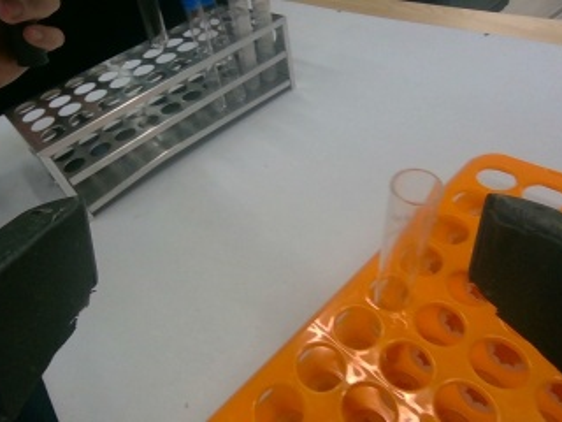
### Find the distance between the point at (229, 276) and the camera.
I'd estimate 24.6 centimeters.

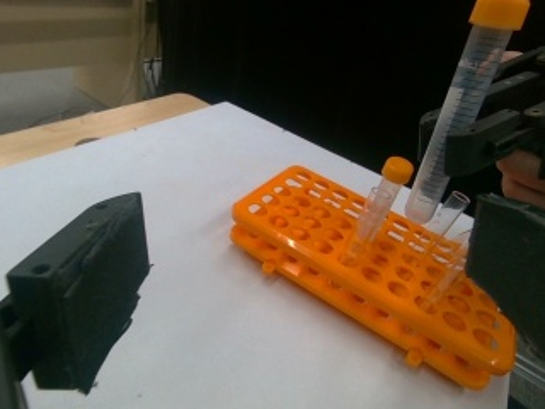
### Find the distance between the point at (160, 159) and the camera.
I'd estimate 45.7 centimeters.

